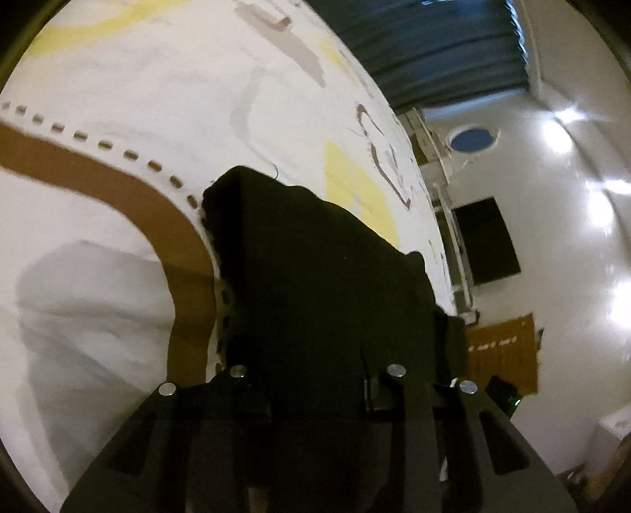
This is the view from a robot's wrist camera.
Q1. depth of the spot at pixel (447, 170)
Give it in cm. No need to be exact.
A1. 243

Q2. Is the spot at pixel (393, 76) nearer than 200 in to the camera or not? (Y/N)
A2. Y

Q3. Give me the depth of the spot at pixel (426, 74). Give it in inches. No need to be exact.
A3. 84

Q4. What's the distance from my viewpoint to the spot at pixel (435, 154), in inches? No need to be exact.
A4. 87

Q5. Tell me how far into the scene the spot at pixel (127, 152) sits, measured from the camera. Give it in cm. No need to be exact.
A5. 6

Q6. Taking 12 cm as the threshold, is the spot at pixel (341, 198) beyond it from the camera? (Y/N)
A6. Y

